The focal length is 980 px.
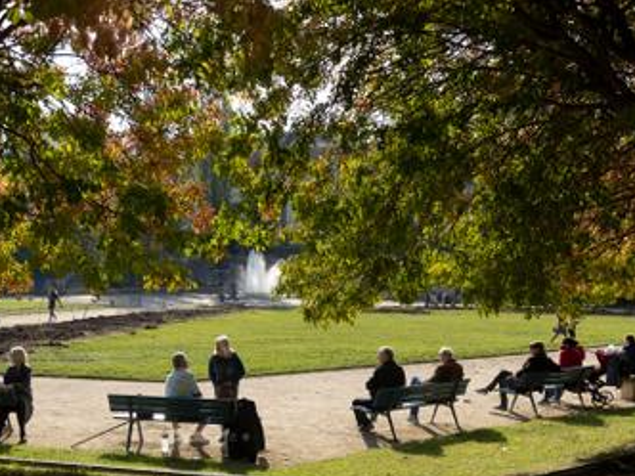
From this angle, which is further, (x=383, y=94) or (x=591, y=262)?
(x=591, y=262)

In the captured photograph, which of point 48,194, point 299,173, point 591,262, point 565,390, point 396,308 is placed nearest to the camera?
point 48,194

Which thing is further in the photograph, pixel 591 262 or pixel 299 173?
pixel 591 262

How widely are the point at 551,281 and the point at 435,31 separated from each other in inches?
158

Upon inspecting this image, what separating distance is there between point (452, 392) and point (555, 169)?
4.81 meters

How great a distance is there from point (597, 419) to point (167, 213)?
9.05 metres

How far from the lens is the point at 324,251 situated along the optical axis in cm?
1246

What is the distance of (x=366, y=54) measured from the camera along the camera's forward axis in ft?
35.0

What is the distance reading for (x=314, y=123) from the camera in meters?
11.5

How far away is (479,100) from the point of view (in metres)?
11.1

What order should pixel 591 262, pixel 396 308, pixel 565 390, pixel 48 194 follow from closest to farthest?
pixel 48 194 < pixel 591 262 < pixel 565 390 < pixel 396 308

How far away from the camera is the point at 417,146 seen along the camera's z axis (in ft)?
34.9

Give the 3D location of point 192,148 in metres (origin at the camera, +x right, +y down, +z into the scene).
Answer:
(-1.50, -1.07, 11.64)

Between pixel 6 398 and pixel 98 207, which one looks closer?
pixel 98 207

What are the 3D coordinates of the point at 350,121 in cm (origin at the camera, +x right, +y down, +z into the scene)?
(38, -136, 1157)

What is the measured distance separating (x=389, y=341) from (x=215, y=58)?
22.5 metres

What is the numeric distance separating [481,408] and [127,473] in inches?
357

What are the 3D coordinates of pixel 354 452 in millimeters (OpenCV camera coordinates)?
(490, 2838, 12958)

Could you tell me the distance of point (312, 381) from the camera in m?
21.0

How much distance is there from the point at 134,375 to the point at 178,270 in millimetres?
10607

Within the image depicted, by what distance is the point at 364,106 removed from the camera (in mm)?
11654

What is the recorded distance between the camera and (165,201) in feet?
33.1

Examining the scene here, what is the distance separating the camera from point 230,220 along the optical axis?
1157cm
